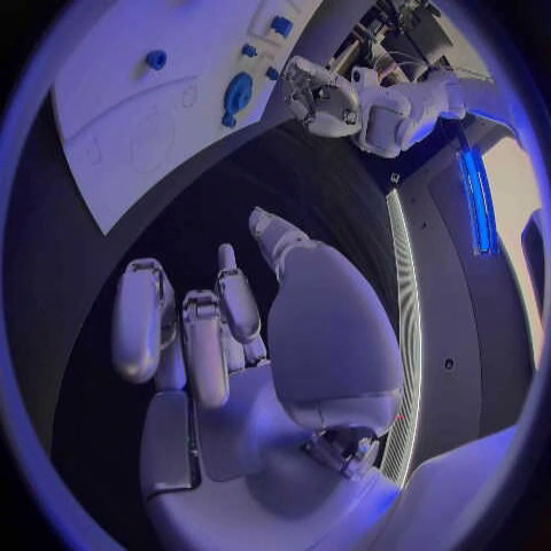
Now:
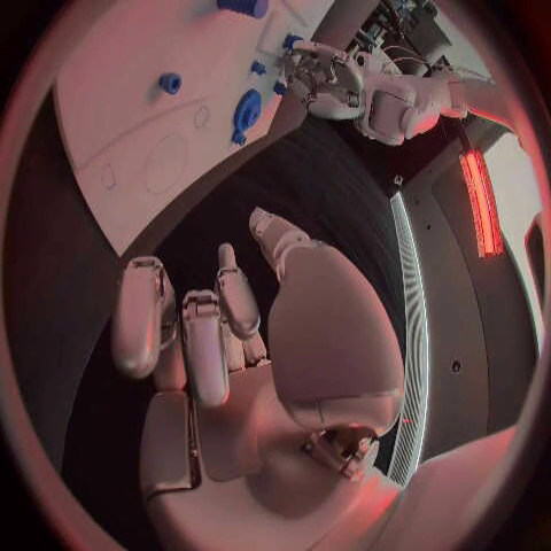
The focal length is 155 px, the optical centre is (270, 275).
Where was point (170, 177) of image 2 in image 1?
[157, 155]
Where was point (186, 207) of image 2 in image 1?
[175, 189]
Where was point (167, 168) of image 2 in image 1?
[154, 145]
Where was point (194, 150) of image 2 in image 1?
[182, 130]
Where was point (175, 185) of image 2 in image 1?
[162, 164]
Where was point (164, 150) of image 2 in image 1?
[151, 128]
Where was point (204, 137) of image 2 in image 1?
[193, 117]
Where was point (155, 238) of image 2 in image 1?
[142, 218]
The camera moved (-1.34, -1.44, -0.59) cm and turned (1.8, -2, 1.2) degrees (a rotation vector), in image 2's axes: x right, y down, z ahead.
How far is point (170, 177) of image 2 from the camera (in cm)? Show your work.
In image 1: (157, 155)
Lens distortion: too large to triangulate
Depth by eye: about 15.4 cm
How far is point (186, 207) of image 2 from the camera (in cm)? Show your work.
In image 1: (175, 189)
Lens distortion: too large to triangulate
Depth by eye: about 24.6 cm
